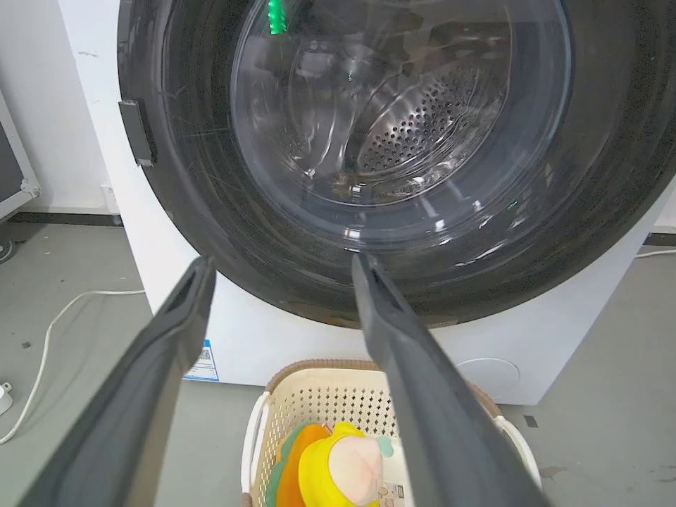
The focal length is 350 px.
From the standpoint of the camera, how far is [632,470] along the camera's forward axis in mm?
550

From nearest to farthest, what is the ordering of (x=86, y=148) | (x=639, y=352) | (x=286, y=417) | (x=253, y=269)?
(x=253, y=269), (x=286, y=417), (x=639, y=352), (x=86, y=148)

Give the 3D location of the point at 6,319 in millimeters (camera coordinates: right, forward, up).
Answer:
(-780, 699, -158)

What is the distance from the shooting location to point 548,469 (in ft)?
1.783

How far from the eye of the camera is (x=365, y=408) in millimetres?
522

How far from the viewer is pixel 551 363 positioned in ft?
1.738

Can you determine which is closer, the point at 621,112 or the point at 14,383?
the point at 621,112

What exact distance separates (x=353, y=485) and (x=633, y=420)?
1.751 ft

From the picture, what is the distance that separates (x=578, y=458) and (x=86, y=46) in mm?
834

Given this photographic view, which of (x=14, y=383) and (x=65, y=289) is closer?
(x=14, y=383)

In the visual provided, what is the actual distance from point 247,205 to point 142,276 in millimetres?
200

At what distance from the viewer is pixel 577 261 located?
36.4 centimetres

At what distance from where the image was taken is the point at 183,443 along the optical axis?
51.8 cm

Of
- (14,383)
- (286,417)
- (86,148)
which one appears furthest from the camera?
(86,148)

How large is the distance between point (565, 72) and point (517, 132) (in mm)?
64

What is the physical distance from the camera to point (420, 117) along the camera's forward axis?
1.196 ft

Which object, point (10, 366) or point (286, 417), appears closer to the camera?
point (286, 417)

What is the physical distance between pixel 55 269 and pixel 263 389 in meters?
0.730

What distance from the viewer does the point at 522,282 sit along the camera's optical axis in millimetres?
381

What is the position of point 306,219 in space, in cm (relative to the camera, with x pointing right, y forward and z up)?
(-4.0, 41.6, 4.1)

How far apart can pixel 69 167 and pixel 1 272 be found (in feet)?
1.167

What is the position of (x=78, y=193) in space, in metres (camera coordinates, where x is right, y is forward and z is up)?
(-0.815, 0.967, 0.186)

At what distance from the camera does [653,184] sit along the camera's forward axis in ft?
1.041
